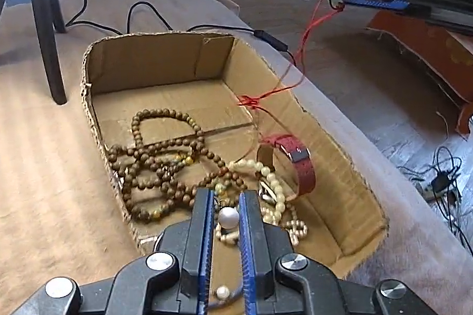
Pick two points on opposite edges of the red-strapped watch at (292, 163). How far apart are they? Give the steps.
Actual size ≈ 5.5 cm
Opposite edges: (266, 137), (314, 185)
Apparent size = √((314 − 266)² + (185 − 137)²) = 68 px
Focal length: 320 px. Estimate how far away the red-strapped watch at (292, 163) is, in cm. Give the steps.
Distance from the camera = focal length × actual size ÷ apparent size = 320 × 5.5 ÷ 68 = 25.9 cm
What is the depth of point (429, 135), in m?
1.061
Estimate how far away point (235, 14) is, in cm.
56.0
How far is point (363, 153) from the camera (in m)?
0.377
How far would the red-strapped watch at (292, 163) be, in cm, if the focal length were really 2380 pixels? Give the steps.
Distance from the camera = focal length × actual size ÷ apparent size = 2380 × 5.5 ÷ 68 = 192.5 cm
